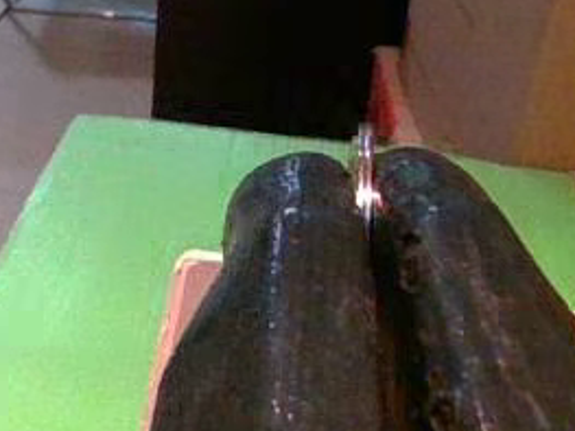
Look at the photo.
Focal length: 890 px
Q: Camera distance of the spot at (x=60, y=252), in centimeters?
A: About 47 centimeters.
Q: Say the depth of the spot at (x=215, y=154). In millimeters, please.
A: About 565 millimeters.
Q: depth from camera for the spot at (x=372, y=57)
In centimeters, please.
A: About 96 centimeters.
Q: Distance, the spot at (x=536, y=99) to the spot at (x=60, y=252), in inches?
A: About 12 inches.
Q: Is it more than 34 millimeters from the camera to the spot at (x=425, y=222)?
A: Yes.
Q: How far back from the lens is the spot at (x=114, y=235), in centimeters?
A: About 49 centimeters.
